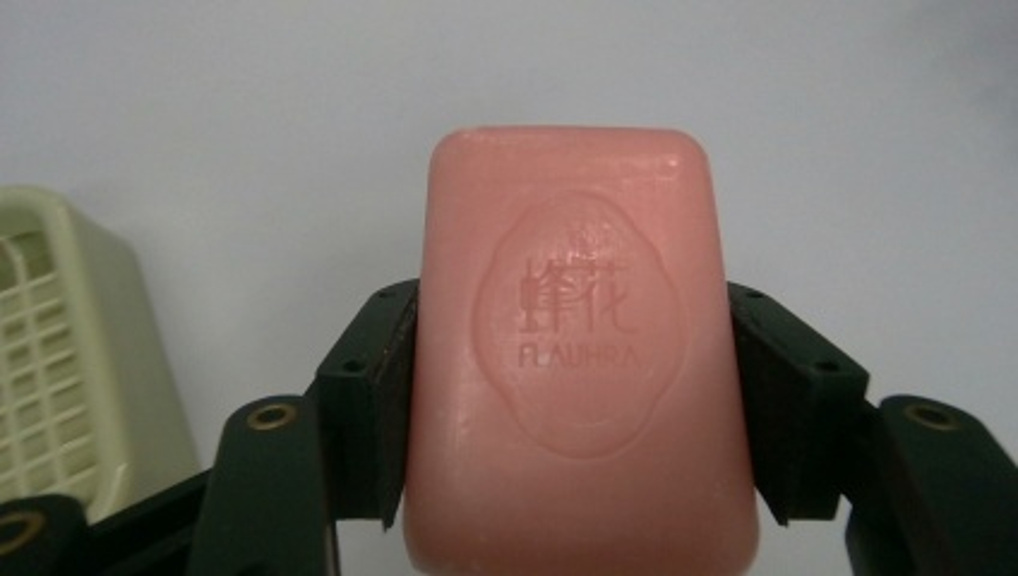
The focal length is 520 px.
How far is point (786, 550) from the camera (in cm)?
15.1
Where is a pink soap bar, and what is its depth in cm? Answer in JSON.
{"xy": [577, 474], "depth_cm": 7.3}
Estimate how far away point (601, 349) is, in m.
0.08
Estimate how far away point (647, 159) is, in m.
0.09
